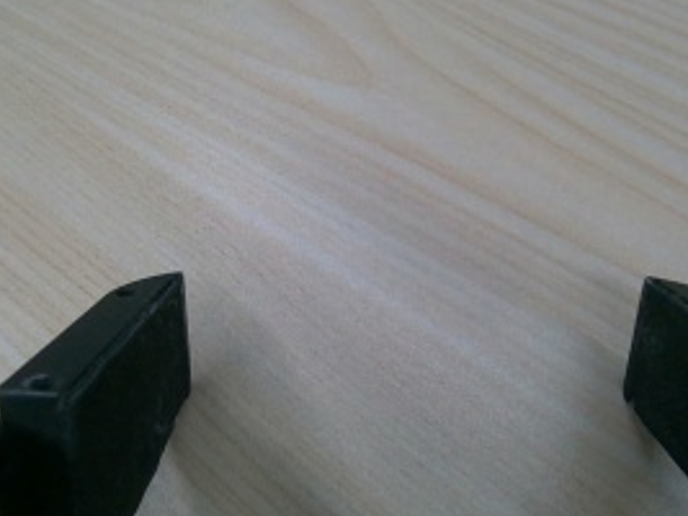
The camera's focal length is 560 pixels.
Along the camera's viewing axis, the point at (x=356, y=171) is 13 cm out.
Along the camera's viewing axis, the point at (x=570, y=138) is 13 cm out.
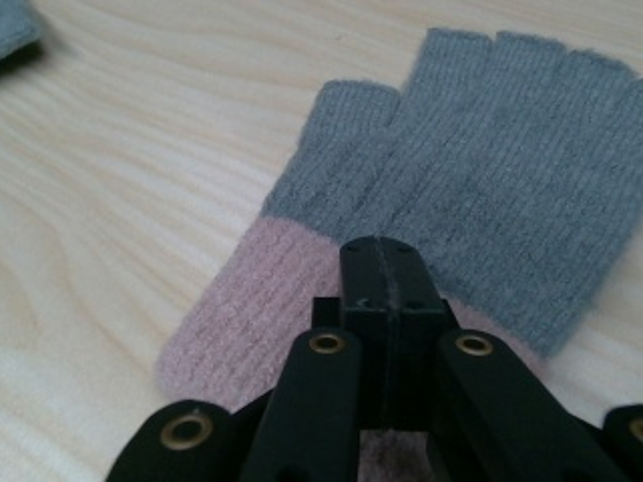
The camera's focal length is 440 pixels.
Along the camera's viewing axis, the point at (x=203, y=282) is 13 cm out.
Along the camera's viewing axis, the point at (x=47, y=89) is 17 cm out.
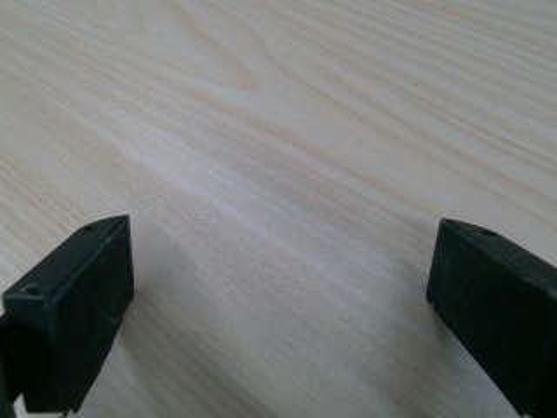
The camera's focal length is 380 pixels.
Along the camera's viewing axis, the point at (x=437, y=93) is 14 cm out.
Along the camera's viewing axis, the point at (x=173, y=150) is 12 cm out.
